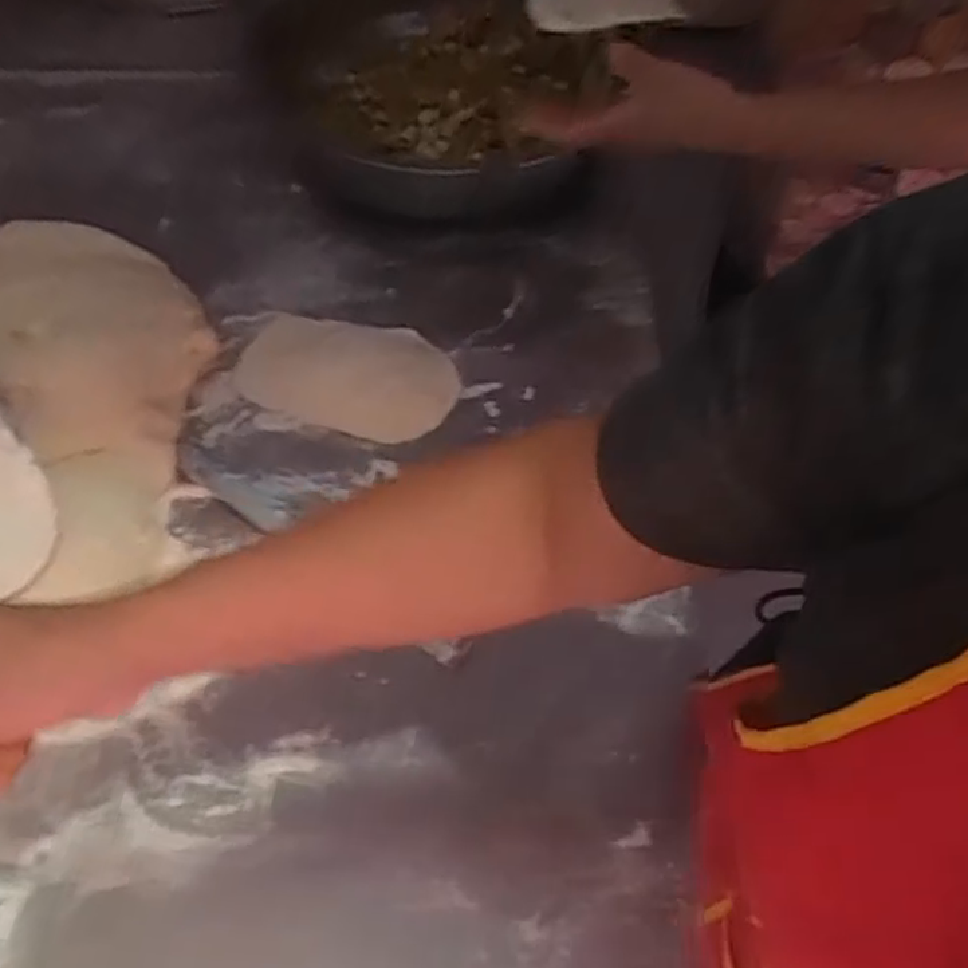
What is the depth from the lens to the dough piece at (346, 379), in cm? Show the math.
Edge pixels: (242, 351), (455, 404)
Real size across the view ≈ 19.4 cm
Size in the image = sqrt((455 - 242)^2 + (404 - 351)^2) = 219 px
Focal length ≈ 890 px
Depth = focal length * real size / size in the image = 890 * 19.4 / 219 = 78.8 cm
